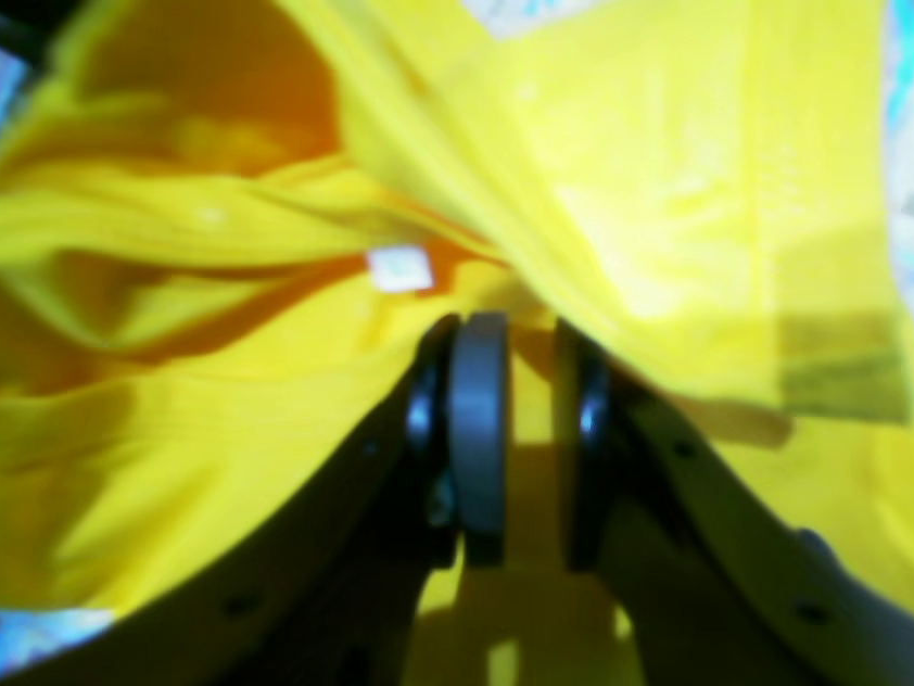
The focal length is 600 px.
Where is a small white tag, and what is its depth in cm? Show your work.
Location: (398, 270)
Endpoints: (370, 271), (430, 265)
Size in pixels = sqrt((430 - 370)**2 + (271 - 265)**2) = 60 px
True size ~ 1.5 cm
Depth = focal length * true size / size in pixels = 600 * 1.5 / 60 = 15.0 cm
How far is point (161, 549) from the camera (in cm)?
14.8
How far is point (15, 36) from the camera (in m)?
0.185
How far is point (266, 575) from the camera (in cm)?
6.1
